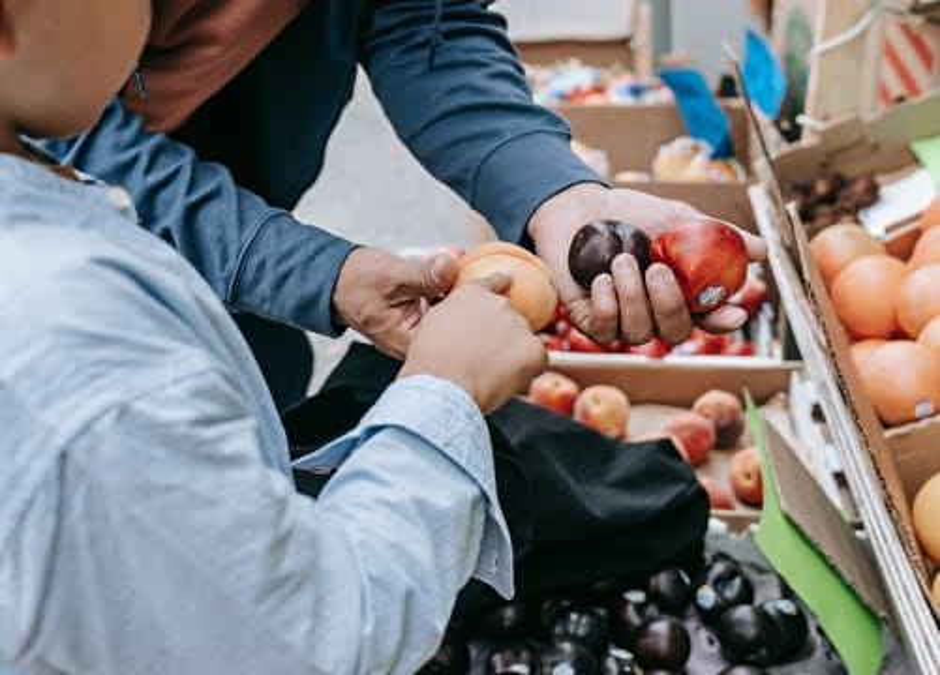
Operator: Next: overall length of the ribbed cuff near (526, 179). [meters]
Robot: 0.08m
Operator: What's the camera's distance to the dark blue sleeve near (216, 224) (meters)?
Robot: 1.13m
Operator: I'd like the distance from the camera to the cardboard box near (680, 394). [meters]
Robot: 1.71m
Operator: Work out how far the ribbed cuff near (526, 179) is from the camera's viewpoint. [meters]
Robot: 1.15m
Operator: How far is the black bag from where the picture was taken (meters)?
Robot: 1.33m
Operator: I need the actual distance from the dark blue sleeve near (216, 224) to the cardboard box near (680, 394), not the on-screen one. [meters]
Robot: 0.73m
